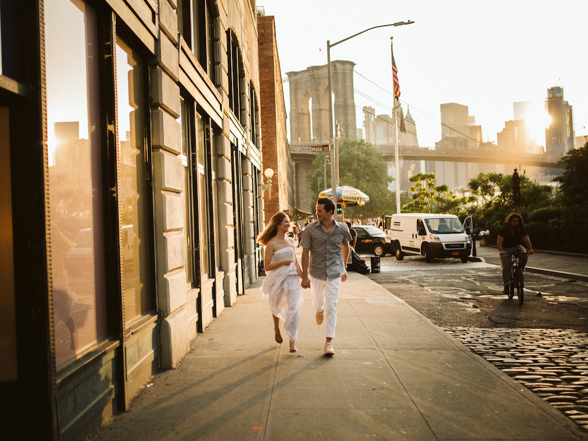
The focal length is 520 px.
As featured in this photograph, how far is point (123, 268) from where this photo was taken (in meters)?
4.23

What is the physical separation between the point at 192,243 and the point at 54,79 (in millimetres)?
3781

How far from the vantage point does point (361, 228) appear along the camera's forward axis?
2559 cm

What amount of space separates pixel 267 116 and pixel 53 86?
25755 mm

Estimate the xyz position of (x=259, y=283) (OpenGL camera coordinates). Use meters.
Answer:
(-0.90, -1.65, -13.73)

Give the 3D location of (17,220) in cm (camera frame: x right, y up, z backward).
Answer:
(-152, 0, -288)

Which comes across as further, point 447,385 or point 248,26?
point 248,26

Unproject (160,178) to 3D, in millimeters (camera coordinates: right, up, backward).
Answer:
(-1298, 405, -5075)

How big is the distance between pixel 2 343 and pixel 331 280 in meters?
3.51

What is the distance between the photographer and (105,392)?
3.67 m

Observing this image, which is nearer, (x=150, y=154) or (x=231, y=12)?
(x=150, y=154)

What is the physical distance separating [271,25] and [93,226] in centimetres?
2701

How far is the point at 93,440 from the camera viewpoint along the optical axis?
136 inches

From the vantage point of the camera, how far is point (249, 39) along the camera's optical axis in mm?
16978

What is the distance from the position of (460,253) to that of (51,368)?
1808cm

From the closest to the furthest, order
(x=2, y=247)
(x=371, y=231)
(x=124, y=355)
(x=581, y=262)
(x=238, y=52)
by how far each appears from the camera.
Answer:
(x=2, y=247), (x=124, y=355), (x=238, y=52), (x=581, y=262), (x=371, y=231)

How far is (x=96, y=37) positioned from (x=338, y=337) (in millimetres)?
4336

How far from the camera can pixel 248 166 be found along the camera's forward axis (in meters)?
13.3

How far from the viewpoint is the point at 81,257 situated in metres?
3.60

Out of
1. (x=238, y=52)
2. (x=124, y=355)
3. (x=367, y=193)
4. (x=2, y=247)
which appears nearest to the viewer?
(x=2, y=247)

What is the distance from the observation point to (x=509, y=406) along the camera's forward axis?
399cm

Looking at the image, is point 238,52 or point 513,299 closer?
point 513,299

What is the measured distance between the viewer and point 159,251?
5060 mm
